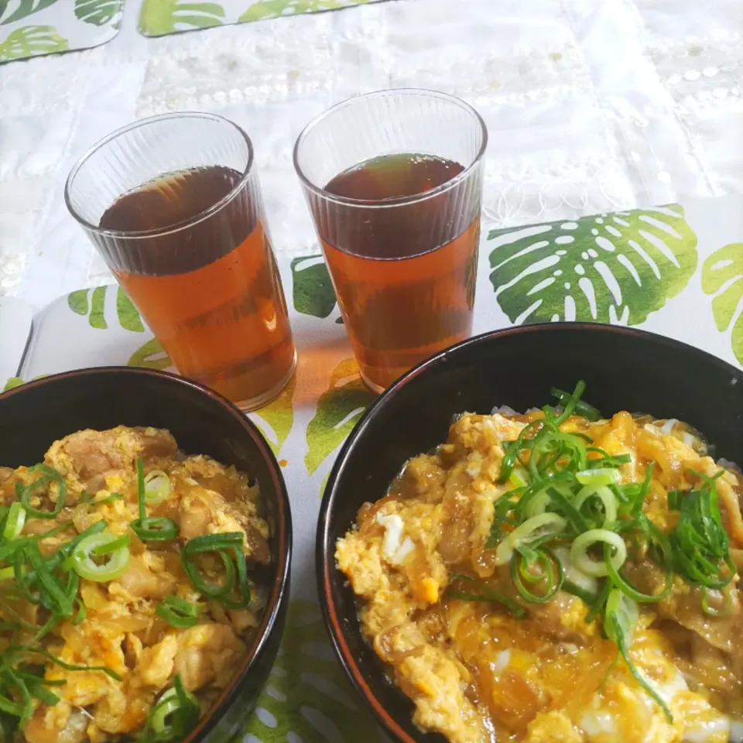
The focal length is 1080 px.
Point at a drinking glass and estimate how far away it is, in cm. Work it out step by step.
Position in the image: (396, 221)
Opposite edges: (389, 91), (405, 370)
Apparent size = sqrt((405 - 389)**2 + (370 - 91)**2) = 279 px
Physical size ~ 10.0 cm
Depth = focal length * physical size / apparent size = 1080 * 10.0 / 279 = 38.7 cm
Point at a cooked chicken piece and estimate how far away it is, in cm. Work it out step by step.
Position in the image: (106, 453)
Opposite edges: (47, 463), (174, 439)
Apparent size = sqrt((174 - 47)**2 + (463 - 439)**2) = 129 px
Physical size ~ 4.4 cm
Depth = focal length * physical size / apparent size = 1080 * 4.4 / 129 = 36.8 cm
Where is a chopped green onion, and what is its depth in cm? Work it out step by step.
Position in the image: (624, 639)
Opposite edges: (610, 593), (672, 723)
Apparent size = sqrt((672 - 610)**2 + (723 - 593)**2) = 144 px
Physical size ~ 4.1 cm
Depth = focal length * physical size / apparent size = 1080 * 4.1 / 144 = 30.8 cm
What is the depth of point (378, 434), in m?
0.35
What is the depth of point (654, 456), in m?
0.34
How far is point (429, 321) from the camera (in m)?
0.39
